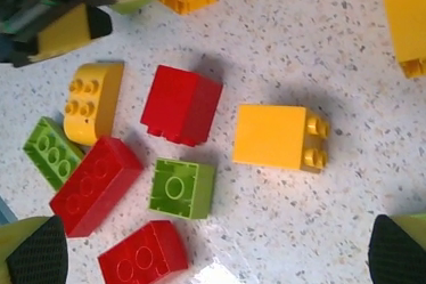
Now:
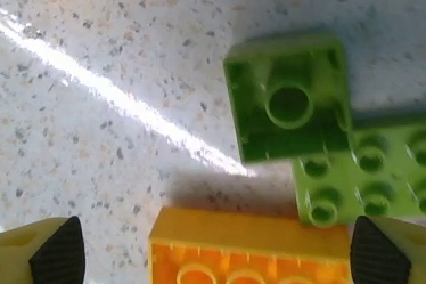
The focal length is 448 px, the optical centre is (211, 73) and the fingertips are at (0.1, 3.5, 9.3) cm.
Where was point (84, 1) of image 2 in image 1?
[292, 189]
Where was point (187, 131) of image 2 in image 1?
[356, 282]
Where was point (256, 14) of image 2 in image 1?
[400, 200]
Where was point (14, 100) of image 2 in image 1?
[242, 251]
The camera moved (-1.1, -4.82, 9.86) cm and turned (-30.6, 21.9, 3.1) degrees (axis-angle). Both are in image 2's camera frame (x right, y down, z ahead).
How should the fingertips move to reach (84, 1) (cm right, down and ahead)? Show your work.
Match in image 1: (292, 189)
Lens distortion: small
Corrected for the turn = (292, 189) rotated by (30.6, -21.9, -3.1) degrees = (114, -59)
Disparity in y = -59 − 1 = -60 px
Pixels from centre = -59 − 73 = -132 px
Depth = (focal length × move down − pixels from centre × move ahead) ÷ disparity = (448 × (-4.82) − (-132) × 9.86) ÷ (-60) = (-2159.36 − (-1301.52)) ÷ (-60) = -857.84 ÷ (-60) = 14.3 cm
Right of the camera = (x − centre x) × depth ÷ focal length = (84 − 211) × 14.3 ÷ 448 = -4.1 cm
Down from the camera = (y − centre y) × depth ÷ focal length = (1 − 73) × 14.3 ÷ 448 = -2.3 cm
Offset = (right, down, depth) − fingertips = (-4.1, -2.3, 14.3) − (0.1, 3.5, 9.3) = (-4.2, -5.8, 5.0) cm
Between the fingers? no
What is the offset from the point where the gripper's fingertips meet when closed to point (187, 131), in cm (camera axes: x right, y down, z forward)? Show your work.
Match in image 1: (356, 282)
Lens distortion: small
Corrected for the turn = (356, 282) rotated by (30.6, -21.9, -3.1) degrees = (175, 21)
Disparity in y = 21 − 131 = -110 px
Pixels from centre = 21 − 73 = -52 px
Depth = (focal length × move down − pixels from centre × move ahead) ÷ disparity = (448 × (-4.82) − (-52) × 9.86) ÷ (-110) = (-2159.36 − (-512.72)) ÷ (-110) = -1646.64 ÷ (-110) = 15.0 cm
Right of the camera = (x − centre x) × depth ÷ focal length = (187 − 211) × 15.0 ÷ 448 = -0.8 cm
Down from the camera = (y − centre y) × depth ÷ focal length = (131 − 73) × 15.0 ÷ 448 = 1.9 cm
Offset = (right, down, depth) − fingertips = (-0.8, 1.9, 15.0) − (0.1, 3.5, 9.3) = (-0.9, -1.6, 5.7) cm
Between the fingers? no
